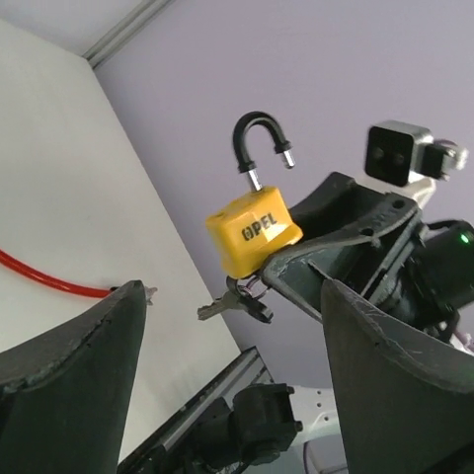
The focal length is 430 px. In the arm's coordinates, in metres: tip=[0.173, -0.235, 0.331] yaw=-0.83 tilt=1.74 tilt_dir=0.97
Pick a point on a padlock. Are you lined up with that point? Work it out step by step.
Padlock: at (253, 229)
Where the gripper would land if lowered straight down: left of the picture
Error right in the picture ≈ 0.026 m
Error up in the picture ≈ 0.076 m
Picture right, in the arm's axes = (cos(yaw), sin(yaw)) = (cos(-0.83), sin(-0.83)) = (0.675, -0.738)
Picture up, in the arm's axes = (-sin(yaw), cos(yaw)) = (0.738, 0.675)
Move = error right · picture right + error up · picture up = 0.026 · (0.675, -0.738) + 0.076 · (0.738, 0.675) = (0.074, 0.032) m
New position = tip + move = (0.173, -0.235) + (0.074, 0.032) = (0.247, -0.203) m
Distance to move = √(0.074² + 0.032²) = 0.081 m
Lined up (within 0.02 m)? 0.081 ≥ 0.02, so no
